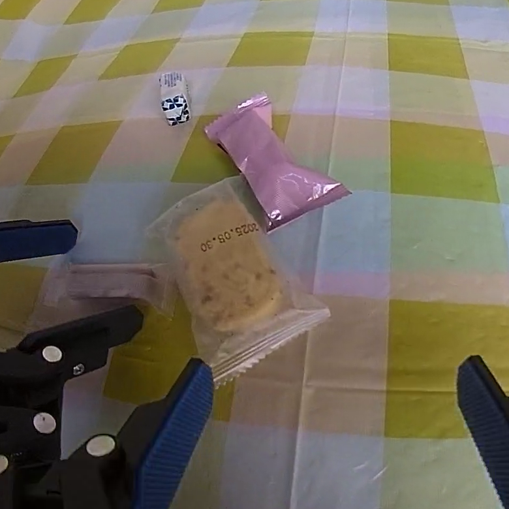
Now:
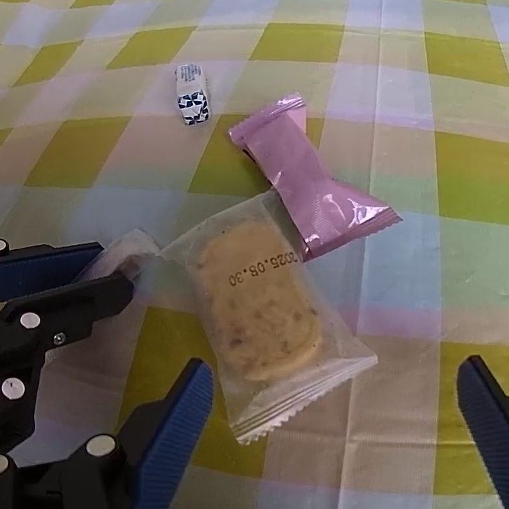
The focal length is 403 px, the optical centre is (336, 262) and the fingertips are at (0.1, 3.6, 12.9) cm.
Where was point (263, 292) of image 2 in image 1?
[230, 256]
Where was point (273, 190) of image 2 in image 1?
[241, 175]
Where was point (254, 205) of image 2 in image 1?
[223, 187]
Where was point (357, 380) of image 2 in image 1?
[313, 332]
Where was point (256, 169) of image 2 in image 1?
[228, 160]
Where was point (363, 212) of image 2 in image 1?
[317, 189]
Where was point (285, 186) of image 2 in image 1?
[250, 170]
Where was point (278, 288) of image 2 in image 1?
[242, 253]
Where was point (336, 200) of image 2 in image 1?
[294, 179]
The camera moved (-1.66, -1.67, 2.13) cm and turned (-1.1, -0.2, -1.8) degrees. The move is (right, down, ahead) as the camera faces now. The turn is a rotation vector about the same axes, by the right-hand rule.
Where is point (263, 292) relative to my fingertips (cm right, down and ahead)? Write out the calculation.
In image 1: (230, 256)
Lens distortion: small
Corrected for the turn = (230, 256) rotated by (1.1, 0.2, 1.8) degrees = (232, 245)
Parallax in y = 245 - 292 = -47 px
Pixels from centre = 245 - 262 = -17 px
Depth = (focal length · move down - pixels from centre · move ahead) / parallax = (403 · (-1.67) - (-17) · 2.13) / (-47) = (-673.01 - (-36.21)) / (-47) = -636.8 / (-47) = 13.5 cm
Right of the camera = (x - centre x) · depth / focal length = (263 - 336) · 13.5 / 403 = -2.4 cm
Down from the camera = (y - centre y) · depth / focal length = (292 - 262) · 13.5 / 403 = 1.0 cm
Offset = (right, down, depth) - fingertips = (-2.4, 1.0, 13.5) - (0.1, 3.6, 12.9) = (-2.5, -2.6, 0.6) cm
Would the fingertips close on that exact spot? no
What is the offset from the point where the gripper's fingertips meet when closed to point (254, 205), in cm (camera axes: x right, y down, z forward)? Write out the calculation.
In image 1: (223, 187)
Lens distortion: too large to triangulate
Depth ≈ 14.6 cm
Right of the camera = (x - centre x) · depth / focal length = (254 - 336) · 14.6 / 403 = -3.0 cm
Down from the camera = (y - centre y) · depth / focal length = (205 - 262) · 14.6 / 403 = -2.1 cm
Offset = (right, down, depth) - fingertips = (-3.0, -2.1, 14.6) - (0.1, 3.6, 12.9) = (-3.1, -5.7, 1.7) cm
Would the fingertips close on that exact spot? no
